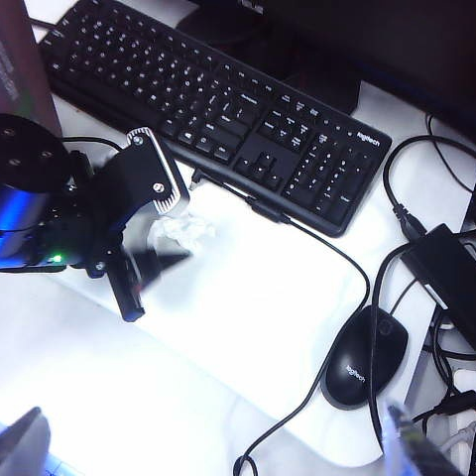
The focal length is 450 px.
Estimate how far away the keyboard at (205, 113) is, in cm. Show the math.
Physical size ≈ 44.3 cm
Endpoints: (47, 33), (364, 194)
Apparent size = √((364 - 47)² + (194 - 33)²) = 356 px
Distance from the camera = focal length · physical size / apparent size = 450 · 44.3 / 356 = 56.0 cm
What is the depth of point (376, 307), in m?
0.459
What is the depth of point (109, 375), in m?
0.476
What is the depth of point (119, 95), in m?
0.544
